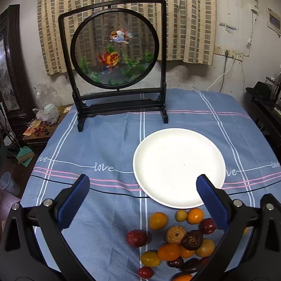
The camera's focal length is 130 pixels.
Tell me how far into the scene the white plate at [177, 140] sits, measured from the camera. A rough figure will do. That's 41 centimeters.
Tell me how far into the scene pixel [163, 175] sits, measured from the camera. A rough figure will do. That's 34 centimeters.
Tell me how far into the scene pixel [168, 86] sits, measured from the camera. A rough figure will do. That's 112 centimeters.
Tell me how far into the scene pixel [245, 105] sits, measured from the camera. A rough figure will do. That's 112 centimeters.
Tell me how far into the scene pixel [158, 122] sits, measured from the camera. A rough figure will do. That's 50 centimeters.
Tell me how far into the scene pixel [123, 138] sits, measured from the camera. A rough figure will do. That's 44 centimeters.
